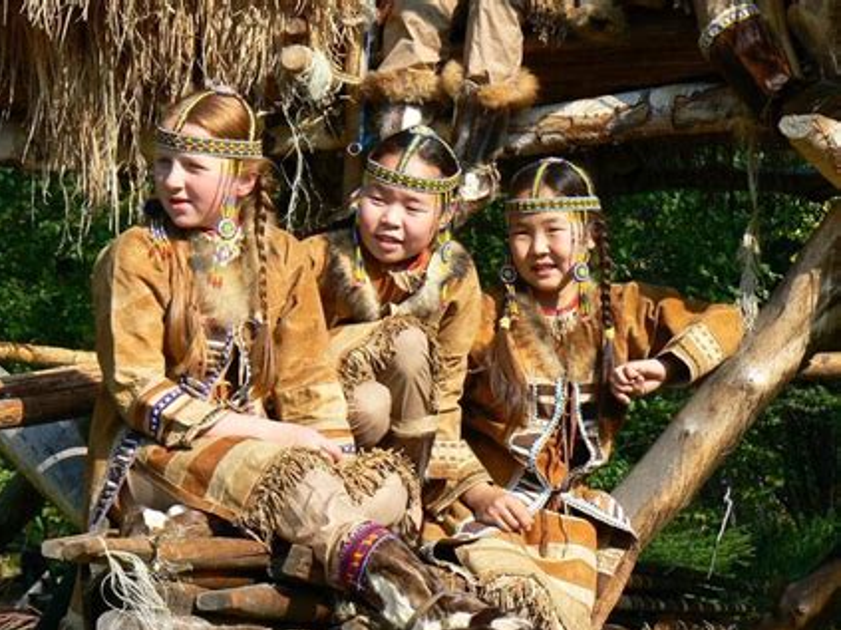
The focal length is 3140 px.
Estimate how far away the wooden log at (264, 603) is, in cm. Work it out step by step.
Endpoints: (195, 599), (332, 609)
True size ~ 28.4 cm
Size in the image = sqrt((332 - 195)**2 + (609 - 599)**2) = 137 px
Distance from the camera = focal length * true size / size in the image = 3140 * 28.4 / 137 = 650.9 cm
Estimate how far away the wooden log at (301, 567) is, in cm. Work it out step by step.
Endpoints: (269, 569), (325, 578)
True size ~ 11.8 cm
Size in the image = sqrt((325 - 269)**2 + (578 - 569)**2) = 57 px
Distance from the camera = focal length * true size / size in the image = 3140 * 11.8 / 57 = 650.0 cm
